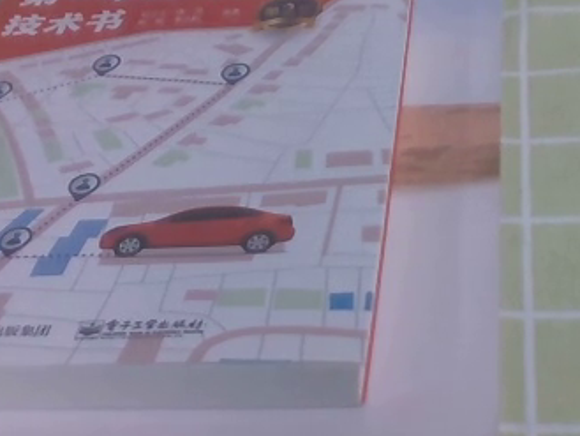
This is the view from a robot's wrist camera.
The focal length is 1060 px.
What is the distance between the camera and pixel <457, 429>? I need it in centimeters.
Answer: 26.1 cm.
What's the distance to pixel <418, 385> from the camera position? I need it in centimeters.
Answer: 27.4 cm.
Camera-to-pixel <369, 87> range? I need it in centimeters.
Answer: 37.6 cm.
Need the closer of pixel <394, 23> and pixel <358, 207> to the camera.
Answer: Pixel <358, 207>.
